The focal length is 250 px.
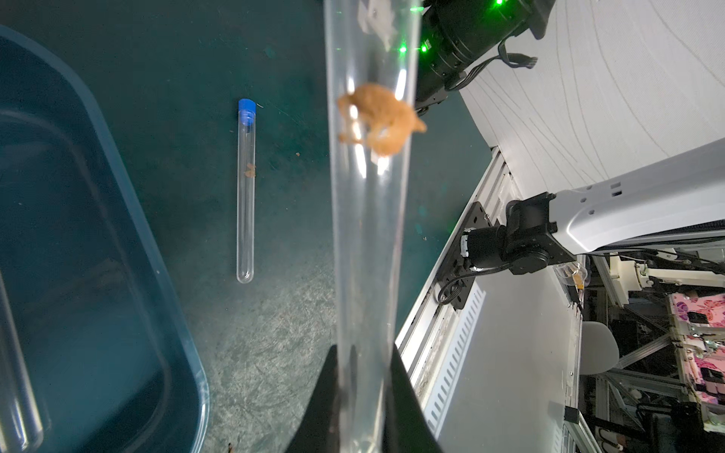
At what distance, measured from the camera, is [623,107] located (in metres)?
0.45

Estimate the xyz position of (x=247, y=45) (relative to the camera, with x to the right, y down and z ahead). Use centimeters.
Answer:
(-11.6, -16.9, 26.5)

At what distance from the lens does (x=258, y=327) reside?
22.2cm

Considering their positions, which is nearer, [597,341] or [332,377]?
[332,377]

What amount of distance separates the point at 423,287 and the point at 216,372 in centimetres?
26.2

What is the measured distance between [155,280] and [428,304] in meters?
0.32

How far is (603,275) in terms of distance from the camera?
1.01m

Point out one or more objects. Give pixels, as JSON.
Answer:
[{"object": "test tube", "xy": [369, 235]}]

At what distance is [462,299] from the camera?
39.9 cm

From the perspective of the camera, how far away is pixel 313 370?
0.801 feet

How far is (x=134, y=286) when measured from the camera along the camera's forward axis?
0.17 meters

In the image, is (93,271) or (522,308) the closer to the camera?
(93,271)

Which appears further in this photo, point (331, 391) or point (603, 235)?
point (603, 235)

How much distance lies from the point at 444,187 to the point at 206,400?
15.96 inches

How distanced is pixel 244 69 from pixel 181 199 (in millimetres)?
140

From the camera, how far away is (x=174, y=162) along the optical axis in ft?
0.68

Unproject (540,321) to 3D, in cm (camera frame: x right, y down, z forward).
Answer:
(41.0, 21.9, 57.4)

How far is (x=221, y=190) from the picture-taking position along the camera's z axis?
8.84 inches
